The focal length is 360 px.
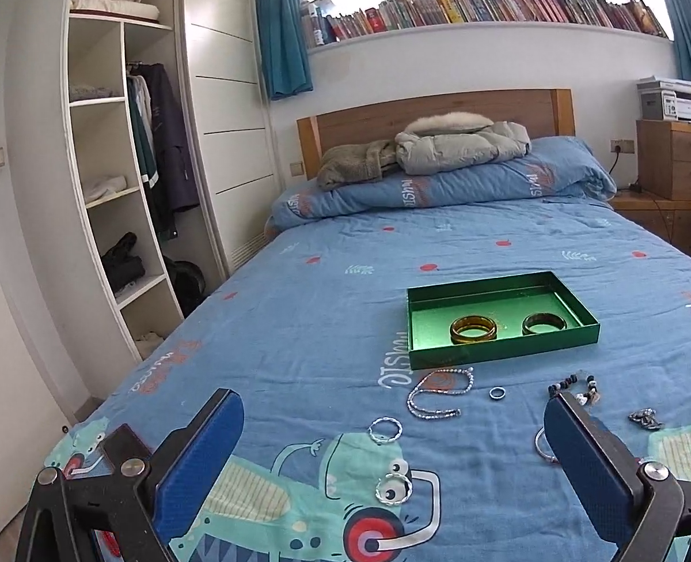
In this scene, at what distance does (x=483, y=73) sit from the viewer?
1.61m

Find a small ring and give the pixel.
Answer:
(496, 392)

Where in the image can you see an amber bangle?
(474, 329)

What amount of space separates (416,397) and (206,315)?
2.123 ft

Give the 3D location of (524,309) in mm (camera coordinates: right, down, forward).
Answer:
(323, 52, 585)

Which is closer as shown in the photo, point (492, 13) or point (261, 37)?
point (492, 13)

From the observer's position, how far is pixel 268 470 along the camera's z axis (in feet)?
1.28

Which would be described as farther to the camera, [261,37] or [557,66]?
[261,37]

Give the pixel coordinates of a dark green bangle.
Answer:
(543,320)

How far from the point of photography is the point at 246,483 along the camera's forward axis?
1.236 feet

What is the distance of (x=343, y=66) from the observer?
71.00 inches

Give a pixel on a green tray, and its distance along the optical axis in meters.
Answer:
(502,351), 0.470 meters

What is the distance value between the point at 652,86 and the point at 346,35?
1785 mm

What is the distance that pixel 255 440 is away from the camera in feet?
1.45

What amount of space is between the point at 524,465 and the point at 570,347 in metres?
0.23

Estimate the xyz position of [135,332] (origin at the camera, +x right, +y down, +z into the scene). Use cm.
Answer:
(-105.2, 24.3, 152.7)

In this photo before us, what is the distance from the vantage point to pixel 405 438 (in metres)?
0.40

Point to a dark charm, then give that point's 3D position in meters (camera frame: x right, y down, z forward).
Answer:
(646,418), at (0.349, 0.165, 0.281)

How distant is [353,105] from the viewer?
1886 millimetres

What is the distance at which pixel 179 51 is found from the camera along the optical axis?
1.28 m

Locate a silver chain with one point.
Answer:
(445, 391)

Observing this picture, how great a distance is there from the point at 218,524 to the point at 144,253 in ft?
4.25

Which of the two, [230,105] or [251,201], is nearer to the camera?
[230,105]
